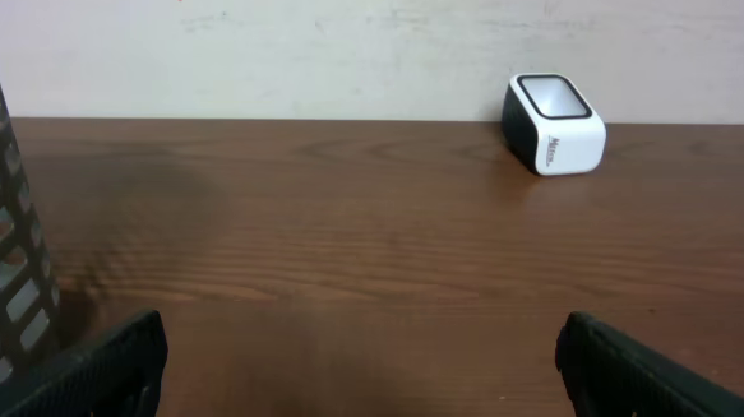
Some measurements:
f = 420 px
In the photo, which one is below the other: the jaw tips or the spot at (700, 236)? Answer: the jaw tips
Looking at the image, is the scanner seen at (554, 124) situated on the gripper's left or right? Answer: right
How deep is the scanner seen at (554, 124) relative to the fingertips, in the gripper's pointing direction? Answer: 37.2 cm
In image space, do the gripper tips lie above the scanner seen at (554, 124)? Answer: no
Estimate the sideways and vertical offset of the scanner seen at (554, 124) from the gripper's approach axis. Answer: 21.7 cm right, 6.6 cm down
